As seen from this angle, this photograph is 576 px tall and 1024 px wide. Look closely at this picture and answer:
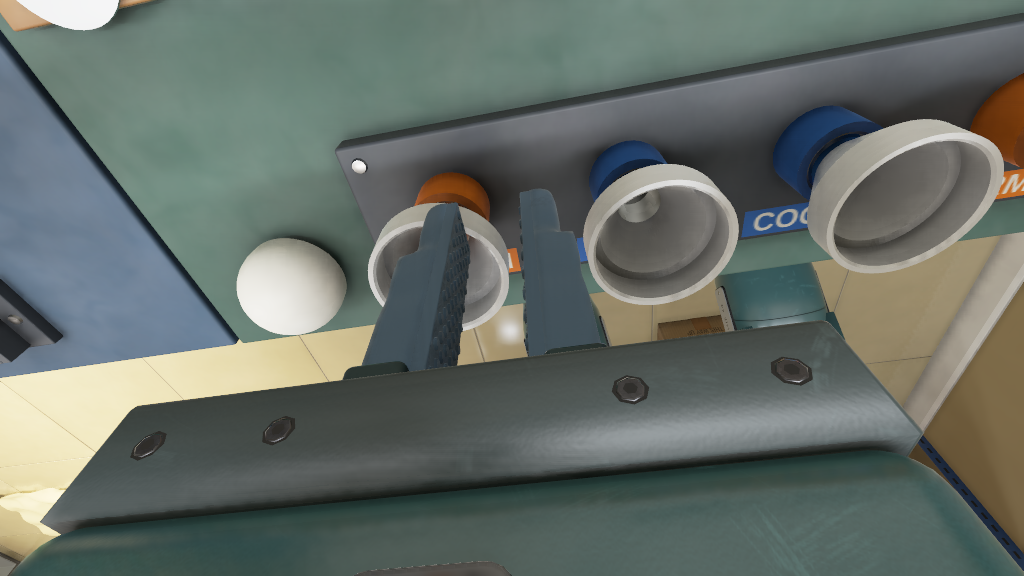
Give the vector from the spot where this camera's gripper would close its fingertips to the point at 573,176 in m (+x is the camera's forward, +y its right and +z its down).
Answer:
(0.073, 0.037, -0.034)

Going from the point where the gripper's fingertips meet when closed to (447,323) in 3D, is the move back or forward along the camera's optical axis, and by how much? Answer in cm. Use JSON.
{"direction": "back", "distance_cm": 4.1}

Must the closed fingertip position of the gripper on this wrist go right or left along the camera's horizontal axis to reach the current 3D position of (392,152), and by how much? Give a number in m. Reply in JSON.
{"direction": "left", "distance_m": 0.052}

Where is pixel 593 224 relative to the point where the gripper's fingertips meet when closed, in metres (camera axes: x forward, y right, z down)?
(0.018, 0.037, -0.002)

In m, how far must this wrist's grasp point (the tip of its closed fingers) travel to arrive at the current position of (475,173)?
0.08

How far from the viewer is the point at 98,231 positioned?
25.7 cm

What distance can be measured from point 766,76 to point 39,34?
0.32 m

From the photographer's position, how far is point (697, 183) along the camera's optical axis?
0.16m

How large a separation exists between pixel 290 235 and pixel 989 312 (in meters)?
1.84

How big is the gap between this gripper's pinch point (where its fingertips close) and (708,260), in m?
0.09

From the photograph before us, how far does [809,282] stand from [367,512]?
0.60m

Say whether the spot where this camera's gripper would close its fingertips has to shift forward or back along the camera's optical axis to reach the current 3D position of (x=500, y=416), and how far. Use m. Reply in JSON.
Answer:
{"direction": "back", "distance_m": 0.091}

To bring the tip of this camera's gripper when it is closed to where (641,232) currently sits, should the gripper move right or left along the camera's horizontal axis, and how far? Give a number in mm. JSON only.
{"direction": "right", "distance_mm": 66}

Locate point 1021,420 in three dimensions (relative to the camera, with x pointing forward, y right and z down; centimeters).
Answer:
(126.0, 144.6, 37.6)

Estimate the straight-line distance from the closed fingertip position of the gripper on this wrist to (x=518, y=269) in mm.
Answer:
108

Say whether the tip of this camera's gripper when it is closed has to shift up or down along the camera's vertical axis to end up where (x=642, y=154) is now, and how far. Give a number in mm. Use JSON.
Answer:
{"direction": "up", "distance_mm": 37}

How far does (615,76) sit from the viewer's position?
0.683 ft

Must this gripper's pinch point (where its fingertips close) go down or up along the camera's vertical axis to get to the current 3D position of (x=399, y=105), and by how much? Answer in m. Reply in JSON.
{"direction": "up", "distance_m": 0.066}

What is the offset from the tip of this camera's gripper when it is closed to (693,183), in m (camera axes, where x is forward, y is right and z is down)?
(0.005, 0.070, -0.014)

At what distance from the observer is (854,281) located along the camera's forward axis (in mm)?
1319
